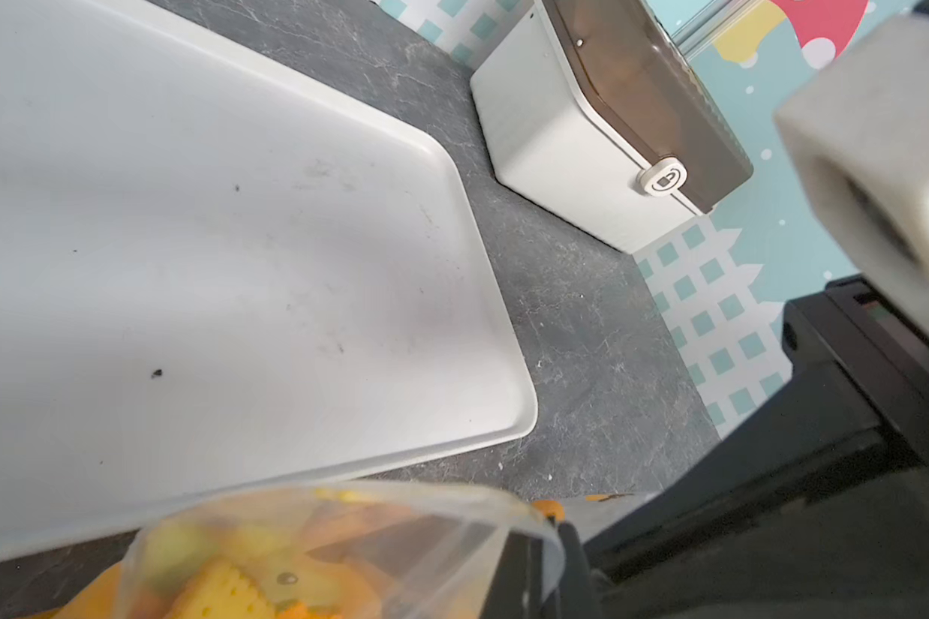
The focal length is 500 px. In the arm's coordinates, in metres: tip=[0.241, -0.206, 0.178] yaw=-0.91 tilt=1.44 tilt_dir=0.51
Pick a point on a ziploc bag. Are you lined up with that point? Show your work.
Ziploc bag: pixel (287, 610)
Where the gripper would land if it went straight down: (537, 552)
Offset right in the picture ≈ -0.002 m
Offset up in the picture ≈ 0.012 m (as if seen from straight overhead; perspective puts the point's pixel below the landing spot)
Picture right, in the arm's axes = (cos(yaw), sin(yaw)) = (cos(-0.91), sin(-0.91)) = (0.614, -0.790)
Picture up, in the arm's axes = (-sin(yaw), cos(yaw)) = (0.790, 0.614)
Move = offset right * picture right + offset up * picture up = -0.002 * (0.614, -0.790) + 0.012 * (0.790, 0.614) = (0.008, 0.009) m
New position = tip + move = (0.241, -0.206) + (0.008, 0.009) = (0.249, -0.197) m
Length of the move = sqrt(0.008^2 + 0.009^2) = 0.012 m
Lined up (within 0.02 m)? 0.012 < 0.02, so yes
